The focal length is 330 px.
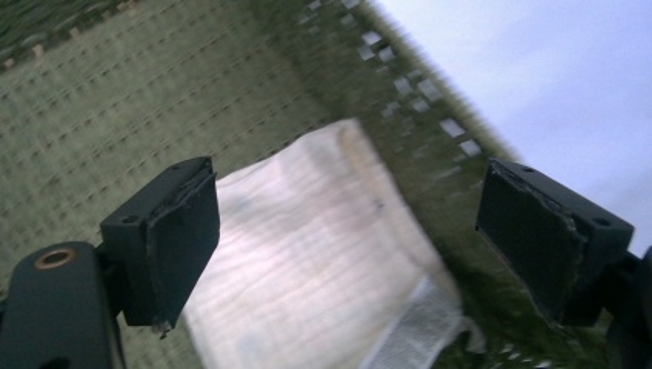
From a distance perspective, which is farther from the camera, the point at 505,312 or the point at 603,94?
the point at 603,94

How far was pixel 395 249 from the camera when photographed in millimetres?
200

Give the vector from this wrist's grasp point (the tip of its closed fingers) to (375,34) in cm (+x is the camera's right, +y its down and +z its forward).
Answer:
(1.2, -6.8, 3.5)

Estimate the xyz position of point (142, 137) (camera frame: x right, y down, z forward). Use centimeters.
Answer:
(-13.4, -3.4, 24.2)

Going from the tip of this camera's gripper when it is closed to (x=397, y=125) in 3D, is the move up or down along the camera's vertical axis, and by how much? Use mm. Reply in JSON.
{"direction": "up", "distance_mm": 33}

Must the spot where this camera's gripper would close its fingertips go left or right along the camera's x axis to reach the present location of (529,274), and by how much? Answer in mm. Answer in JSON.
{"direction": "right", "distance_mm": 40}

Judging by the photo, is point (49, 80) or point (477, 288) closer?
point (477, 288)

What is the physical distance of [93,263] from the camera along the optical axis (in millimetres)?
64

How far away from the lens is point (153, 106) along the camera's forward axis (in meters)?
0.25

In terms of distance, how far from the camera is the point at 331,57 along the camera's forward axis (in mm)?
197

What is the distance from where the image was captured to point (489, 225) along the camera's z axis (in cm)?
9.6

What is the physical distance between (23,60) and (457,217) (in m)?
0.33

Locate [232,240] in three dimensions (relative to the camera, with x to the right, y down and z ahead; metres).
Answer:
(-0.057, 0.034, 0.204)

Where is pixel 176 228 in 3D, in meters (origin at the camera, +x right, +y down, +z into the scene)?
(-0.035, 0.010, 0.079)

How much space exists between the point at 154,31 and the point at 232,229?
18.1cm

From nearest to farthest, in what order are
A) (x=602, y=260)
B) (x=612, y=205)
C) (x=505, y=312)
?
(x=602, y=260) → (x=505, y=312) → (x=612, y=205)

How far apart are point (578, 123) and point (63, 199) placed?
375mm

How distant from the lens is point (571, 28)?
26.6 cm

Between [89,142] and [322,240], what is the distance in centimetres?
18.5

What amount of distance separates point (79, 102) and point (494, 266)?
0.30m

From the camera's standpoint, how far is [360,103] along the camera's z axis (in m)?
0.20

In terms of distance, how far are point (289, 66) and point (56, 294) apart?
0.23 m

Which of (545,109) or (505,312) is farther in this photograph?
(545,109)

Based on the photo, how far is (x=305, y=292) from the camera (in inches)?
7.67

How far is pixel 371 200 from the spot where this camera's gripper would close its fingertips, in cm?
9.1

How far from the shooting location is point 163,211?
7.4 centimetres

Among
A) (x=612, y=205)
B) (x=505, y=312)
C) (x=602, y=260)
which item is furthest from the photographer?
(x=612, y=205)
